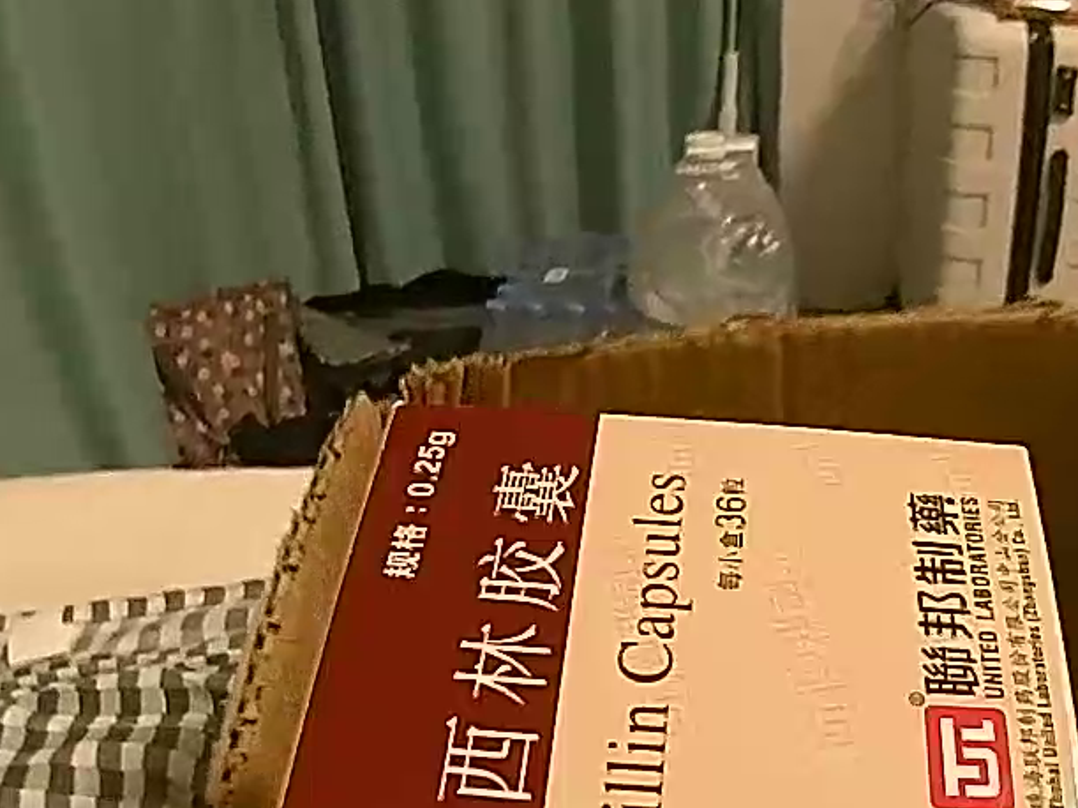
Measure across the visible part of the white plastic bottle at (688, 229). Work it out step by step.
Actual size ≈ 21.8 cm
Opposite edges: (635, 235), (786, 218)
Size in pixels = √((786 − 635)² + (235 − 218)²) = 152 px
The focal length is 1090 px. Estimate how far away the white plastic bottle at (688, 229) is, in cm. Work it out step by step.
Distance = focal length × actual size / size in pixels = 1090 × 21.8 / 152 = 156.3 cm
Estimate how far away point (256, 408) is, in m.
1.551
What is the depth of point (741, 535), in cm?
11.3
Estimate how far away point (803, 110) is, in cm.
186.3
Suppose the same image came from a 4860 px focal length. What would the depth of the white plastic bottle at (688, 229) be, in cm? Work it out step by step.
Distance = focal length × actual size / size in pixels = 4860 × 21.8 / 152 = 697.0 cm
